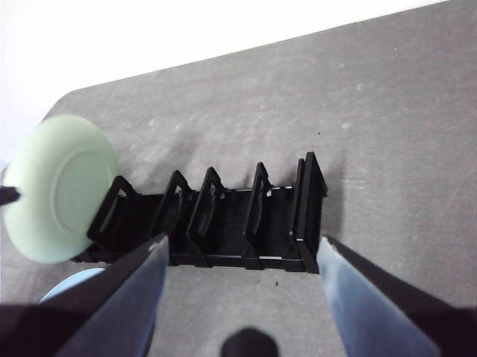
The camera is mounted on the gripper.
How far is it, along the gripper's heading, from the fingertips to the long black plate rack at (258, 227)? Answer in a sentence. I'd say 25.6 cm.
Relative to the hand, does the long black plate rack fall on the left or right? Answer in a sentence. It's right for the long black plate rack.
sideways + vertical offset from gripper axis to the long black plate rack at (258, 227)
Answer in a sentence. It's 1.9 cm to the right and 13.9 cm down.
